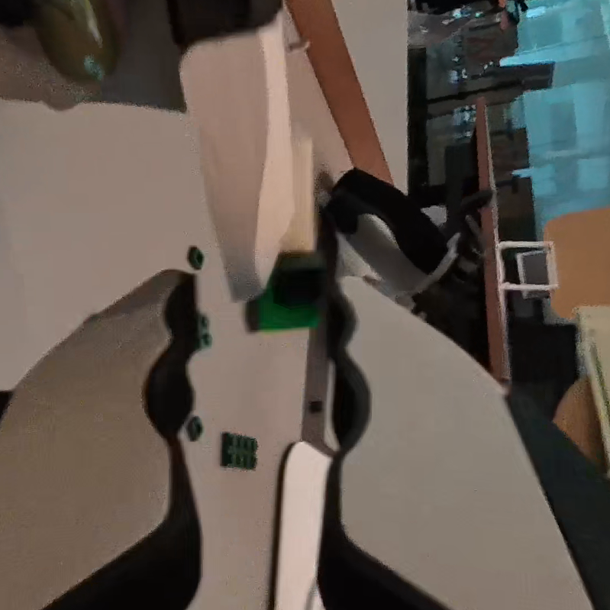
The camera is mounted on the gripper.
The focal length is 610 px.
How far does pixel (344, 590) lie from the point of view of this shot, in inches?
~2.8 in

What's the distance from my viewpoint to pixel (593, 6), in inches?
~203.7 in

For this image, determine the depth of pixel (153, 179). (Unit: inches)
~9.9 in

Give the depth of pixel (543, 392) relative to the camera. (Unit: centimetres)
~269.4 cm

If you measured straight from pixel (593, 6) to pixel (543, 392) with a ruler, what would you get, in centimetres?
~389.7 cm

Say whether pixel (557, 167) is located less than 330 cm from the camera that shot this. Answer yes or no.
No

